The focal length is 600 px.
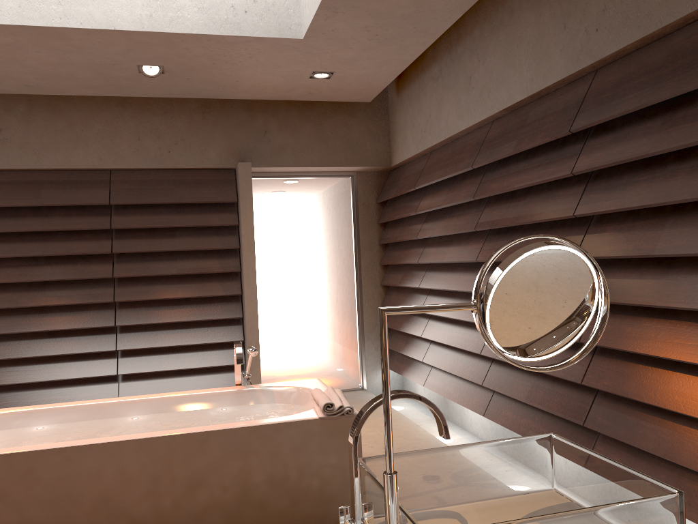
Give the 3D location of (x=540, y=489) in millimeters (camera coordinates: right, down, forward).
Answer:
(379, 451, 1198)

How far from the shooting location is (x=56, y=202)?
15.1 feet

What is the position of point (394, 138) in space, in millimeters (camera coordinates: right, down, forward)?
(394, -1068, 5249)

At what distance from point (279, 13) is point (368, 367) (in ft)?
10.5

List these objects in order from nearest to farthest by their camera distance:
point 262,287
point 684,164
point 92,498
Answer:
point 684,164
point 92,498
point 262,287

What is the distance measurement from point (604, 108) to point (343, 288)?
331cm

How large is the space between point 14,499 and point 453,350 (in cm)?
280

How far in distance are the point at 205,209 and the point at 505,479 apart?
4.13m

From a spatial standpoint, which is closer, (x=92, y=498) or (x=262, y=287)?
(x=92, y=498)

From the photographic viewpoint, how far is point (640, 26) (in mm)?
2382

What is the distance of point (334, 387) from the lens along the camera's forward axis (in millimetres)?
5486

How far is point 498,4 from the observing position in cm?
343

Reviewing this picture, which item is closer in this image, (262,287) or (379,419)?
(379,419)

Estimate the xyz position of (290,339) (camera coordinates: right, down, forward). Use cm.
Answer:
(-53, 69, 539)

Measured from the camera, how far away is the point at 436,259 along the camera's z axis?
4.28 m

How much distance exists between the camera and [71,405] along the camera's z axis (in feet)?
10.3

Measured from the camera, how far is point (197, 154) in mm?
4932

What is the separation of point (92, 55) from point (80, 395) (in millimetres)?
2523

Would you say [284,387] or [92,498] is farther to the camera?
[284,387]

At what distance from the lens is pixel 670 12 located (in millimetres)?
2233

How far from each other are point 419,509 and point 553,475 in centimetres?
29

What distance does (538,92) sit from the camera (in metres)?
3.11

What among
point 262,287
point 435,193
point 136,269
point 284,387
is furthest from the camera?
point 262,287
